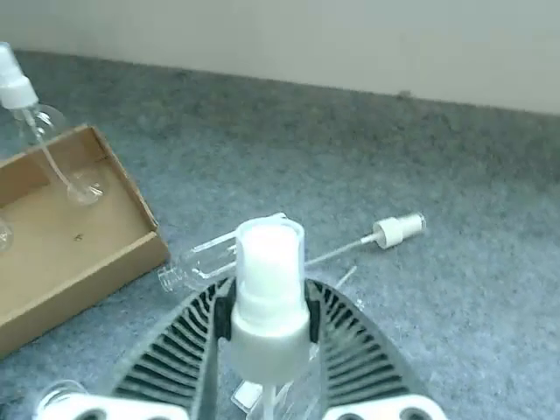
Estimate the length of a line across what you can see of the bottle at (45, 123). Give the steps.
Actual size ≈ 3.5 cm
Opposite edges: (22, 139), (61, 113)
Size in pixels = √((61 - 22)² + (139 - 113)²) = 47 px
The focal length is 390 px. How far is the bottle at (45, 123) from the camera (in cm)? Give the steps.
Distance from the camera = focal length × actual size / size in pixels = 390 × 3.5 / 47 = 29.0 cm
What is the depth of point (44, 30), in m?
0.472
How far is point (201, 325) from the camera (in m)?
0.103
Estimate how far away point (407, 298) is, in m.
0.314
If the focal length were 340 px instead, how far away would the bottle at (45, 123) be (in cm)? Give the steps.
Distance from the camera = focal length × actual size / size in pixels = 340 × 3.5 / 47 = 25.3 cm
